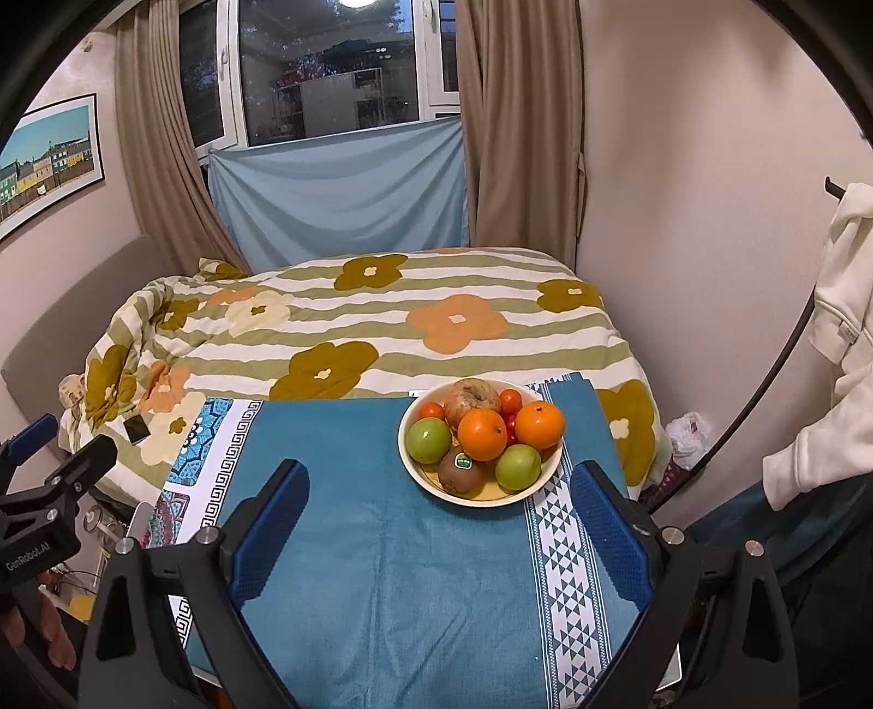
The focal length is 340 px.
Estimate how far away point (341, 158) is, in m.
1.285
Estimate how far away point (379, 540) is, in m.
0.333
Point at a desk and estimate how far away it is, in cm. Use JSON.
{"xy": [382, 573], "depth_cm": 30.3}
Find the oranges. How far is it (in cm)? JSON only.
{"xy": [483, 434], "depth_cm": 34.3}
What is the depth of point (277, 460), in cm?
41.7
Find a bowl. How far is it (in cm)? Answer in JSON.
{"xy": [418, 469], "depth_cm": 37.8}
